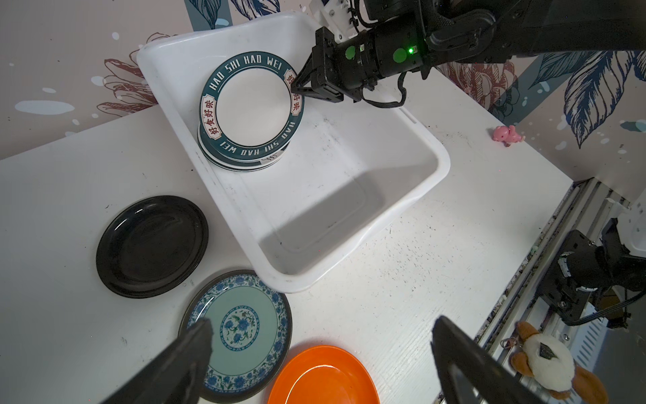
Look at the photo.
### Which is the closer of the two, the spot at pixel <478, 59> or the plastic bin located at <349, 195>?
the spot at pixel <478, 59>

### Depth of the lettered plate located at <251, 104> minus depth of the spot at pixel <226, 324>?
~0.070 m

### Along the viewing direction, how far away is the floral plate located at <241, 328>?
~0.328 m

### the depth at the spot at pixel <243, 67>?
~0.383 m

